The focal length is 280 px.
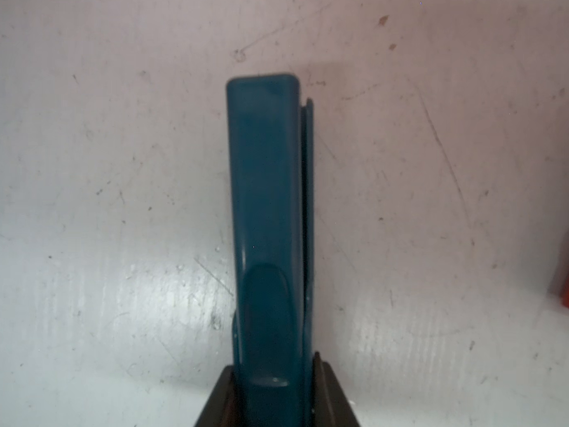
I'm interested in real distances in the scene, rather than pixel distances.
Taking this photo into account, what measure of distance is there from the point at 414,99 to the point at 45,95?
0.147 m

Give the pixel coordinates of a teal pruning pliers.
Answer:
[267,231]

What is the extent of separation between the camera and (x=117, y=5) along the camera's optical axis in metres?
0.109

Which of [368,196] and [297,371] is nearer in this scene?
[297,371]

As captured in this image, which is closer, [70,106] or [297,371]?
[297,371]

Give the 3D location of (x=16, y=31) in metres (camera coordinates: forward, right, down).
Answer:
(0.111, -0.107, -0.068)

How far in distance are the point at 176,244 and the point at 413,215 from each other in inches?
3.87

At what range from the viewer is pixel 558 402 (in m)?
0.115

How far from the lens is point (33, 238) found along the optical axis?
11.7 centimetres

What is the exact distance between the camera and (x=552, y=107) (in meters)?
0.108

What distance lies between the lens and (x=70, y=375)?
12.2 cm

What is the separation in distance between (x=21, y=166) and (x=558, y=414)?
0.805ft

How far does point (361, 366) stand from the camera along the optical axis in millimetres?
119

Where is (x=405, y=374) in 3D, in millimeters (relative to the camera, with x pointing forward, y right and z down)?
(118, 52, 65)

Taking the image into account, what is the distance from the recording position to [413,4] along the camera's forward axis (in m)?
0.107

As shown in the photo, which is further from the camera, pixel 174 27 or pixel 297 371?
pixel 174 27

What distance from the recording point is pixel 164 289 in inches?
4.66

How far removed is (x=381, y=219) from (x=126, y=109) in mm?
111
